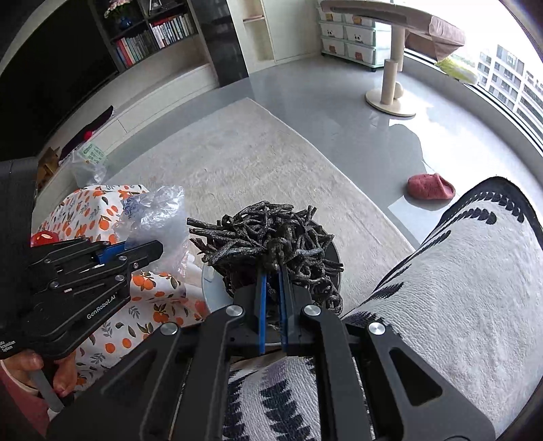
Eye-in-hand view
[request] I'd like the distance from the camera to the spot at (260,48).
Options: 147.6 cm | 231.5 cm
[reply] 147.6 cm
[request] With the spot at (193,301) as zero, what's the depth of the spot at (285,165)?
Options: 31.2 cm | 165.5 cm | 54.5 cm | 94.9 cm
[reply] 31.2 cm
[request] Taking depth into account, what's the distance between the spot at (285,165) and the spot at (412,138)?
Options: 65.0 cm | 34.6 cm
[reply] 65.0 cm
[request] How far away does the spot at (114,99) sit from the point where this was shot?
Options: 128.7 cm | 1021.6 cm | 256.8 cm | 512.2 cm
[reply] 128.7 cm
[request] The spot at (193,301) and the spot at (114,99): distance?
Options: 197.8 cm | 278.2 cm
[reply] 197.8 cm
